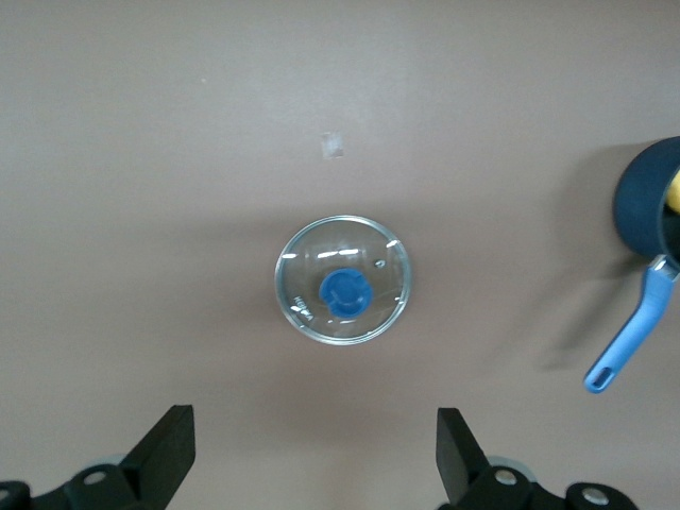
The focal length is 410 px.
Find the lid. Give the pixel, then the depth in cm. (x=342, y=279), 47.9 cm
